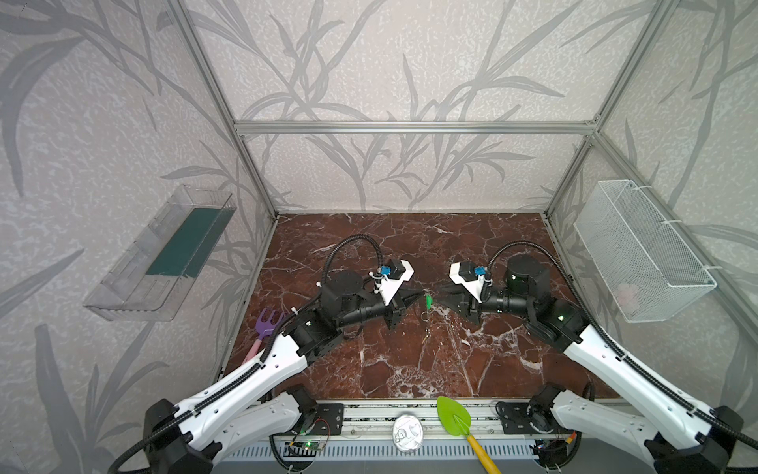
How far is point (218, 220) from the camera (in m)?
0.71
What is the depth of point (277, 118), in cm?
95.3
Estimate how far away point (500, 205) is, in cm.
127.3
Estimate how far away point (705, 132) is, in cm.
65.3
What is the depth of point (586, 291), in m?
1.06
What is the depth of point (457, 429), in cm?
73.2
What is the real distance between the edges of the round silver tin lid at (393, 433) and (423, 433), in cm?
7.2
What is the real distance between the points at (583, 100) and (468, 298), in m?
0.79
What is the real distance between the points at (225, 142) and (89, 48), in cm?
41.6
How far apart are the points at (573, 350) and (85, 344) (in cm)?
86.8
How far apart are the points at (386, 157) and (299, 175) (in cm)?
35.0
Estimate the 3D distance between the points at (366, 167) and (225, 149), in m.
0.47
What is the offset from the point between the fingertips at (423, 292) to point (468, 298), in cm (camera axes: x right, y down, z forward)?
8.6, 0.0, -6.6
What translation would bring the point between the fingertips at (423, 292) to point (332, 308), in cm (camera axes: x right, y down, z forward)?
-17.0, 0.0, -14.7
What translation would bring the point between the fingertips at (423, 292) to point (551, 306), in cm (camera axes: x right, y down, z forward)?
22.6, 0.3, -11.9
